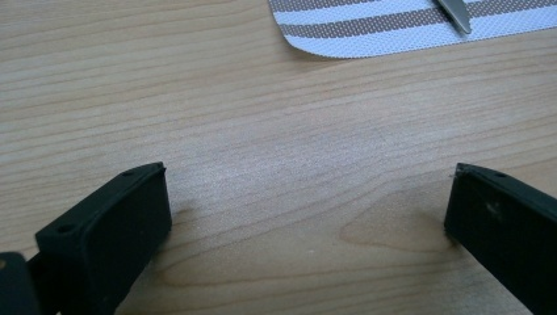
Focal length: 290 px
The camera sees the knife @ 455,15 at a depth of 13.5 cm.
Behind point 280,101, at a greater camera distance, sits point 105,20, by 2.1 cm.
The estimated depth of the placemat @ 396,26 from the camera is 13.6 cm.
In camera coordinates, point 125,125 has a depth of 11.1 cm.
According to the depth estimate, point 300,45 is 12.3 cm from the camera.
